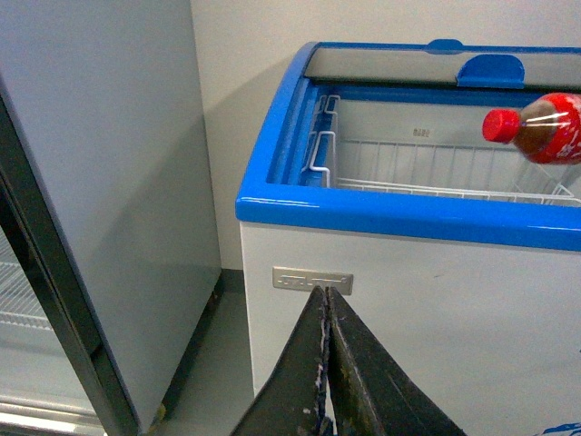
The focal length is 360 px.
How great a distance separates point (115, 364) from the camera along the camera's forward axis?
63.7 cm

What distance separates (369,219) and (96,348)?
526 mm

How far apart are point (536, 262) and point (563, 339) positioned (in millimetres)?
98

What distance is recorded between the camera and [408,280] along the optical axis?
0.308 metres

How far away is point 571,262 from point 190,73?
78.1cm

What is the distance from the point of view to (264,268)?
0.323 m

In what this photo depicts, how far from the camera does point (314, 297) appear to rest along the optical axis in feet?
0.302

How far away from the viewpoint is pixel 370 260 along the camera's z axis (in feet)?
0.991

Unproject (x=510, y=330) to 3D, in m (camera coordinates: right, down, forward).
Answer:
(0.199, 0.096, 0.324)

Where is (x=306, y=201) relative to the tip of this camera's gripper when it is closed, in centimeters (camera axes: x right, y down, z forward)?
(0.4, -3.9, 18.1)

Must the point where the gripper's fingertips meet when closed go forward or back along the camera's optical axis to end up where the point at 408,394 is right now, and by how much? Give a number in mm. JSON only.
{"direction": "back", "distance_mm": 38}

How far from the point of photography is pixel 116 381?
65.2 centimetres

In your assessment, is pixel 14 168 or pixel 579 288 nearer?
pixel 579 288

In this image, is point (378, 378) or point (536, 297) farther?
point (536, 297)

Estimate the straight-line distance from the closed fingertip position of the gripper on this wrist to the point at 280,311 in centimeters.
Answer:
25.6

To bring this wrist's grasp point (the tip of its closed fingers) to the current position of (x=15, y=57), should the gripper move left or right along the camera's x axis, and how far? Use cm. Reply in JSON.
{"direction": "left", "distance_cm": 30.8}

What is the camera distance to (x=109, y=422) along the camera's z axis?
672mm

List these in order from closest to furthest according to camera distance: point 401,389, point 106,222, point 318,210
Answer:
1. point 401,389
2. point 318,210
3. point 106,222

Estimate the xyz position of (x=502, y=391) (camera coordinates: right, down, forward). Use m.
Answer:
(0.219, 0.172, 0.369)

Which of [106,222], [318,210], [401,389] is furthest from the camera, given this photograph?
[106,222]

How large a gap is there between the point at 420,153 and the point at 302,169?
1.558 ft

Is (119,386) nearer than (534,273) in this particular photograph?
No

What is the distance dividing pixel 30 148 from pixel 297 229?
1.143 feet

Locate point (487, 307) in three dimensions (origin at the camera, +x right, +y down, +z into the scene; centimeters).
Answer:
(17.2, 7.3, 31.3)

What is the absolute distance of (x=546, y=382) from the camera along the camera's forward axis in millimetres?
355

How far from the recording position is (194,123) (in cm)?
85.9

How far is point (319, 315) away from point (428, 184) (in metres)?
0.805
